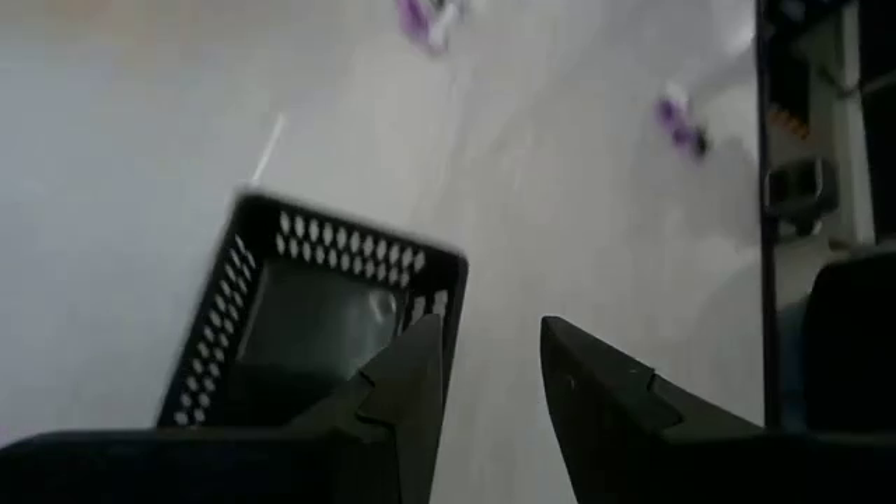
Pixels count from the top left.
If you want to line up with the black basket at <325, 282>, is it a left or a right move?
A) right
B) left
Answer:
B
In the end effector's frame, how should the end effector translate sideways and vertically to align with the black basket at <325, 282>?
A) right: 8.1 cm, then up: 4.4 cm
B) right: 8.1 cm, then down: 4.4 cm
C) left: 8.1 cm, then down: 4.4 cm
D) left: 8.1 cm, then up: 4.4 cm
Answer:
C
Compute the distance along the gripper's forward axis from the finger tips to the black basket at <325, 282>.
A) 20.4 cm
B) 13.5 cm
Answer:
B
